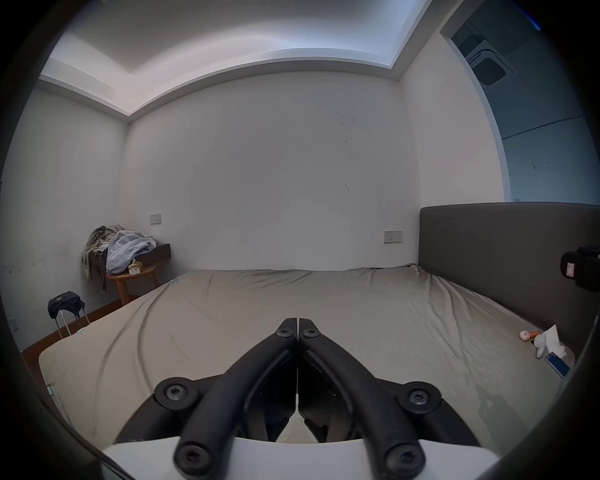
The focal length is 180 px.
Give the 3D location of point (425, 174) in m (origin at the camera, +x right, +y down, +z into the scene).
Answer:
(1.040, -0.554, 1.184)

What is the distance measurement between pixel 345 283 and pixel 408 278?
457 mm

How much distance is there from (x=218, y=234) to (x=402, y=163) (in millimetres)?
1669

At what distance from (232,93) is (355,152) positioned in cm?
129.1

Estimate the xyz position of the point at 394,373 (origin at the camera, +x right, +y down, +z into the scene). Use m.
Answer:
(0.256, 0.359, 0.351)

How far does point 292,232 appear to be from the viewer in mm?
1362

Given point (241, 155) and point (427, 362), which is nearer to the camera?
point (427, 362)

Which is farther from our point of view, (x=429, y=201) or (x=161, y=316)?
(x=429, y=201)

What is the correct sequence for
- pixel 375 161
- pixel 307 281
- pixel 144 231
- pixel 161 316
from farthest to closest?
pixel 144 231 > pixel 375 161 > pixel 307 281 > pixel 161 316

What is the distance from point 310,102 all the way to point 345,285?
4.893 ft

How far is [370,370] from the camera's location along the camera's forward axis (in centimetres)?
38.2

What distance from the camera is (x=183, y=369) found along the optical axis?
13.91 inches

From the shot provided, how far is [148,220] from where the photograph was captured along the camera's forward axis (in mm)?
1383

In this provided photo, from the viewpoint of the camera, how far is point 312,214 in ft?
4.402

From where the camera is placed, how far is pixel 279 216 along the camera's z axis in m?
1.350

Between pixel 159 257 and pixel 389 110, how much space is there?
8.007 ft

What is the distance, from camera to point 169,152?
130.2cm

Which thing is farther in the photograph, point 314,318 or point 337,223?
point 337,223

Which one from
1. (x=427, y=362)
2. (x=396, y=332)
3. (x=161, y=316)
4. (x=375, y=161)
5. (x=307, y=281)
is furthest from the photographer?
(x=375, y=161)

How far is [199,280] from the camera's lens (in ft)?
3.743

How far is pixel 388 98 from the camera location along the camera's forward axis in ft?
3.901

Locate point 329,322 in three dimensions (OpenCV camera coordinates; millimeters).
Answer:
(117, 326, 655)

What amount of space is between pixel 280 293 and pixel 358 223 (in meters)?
0.799
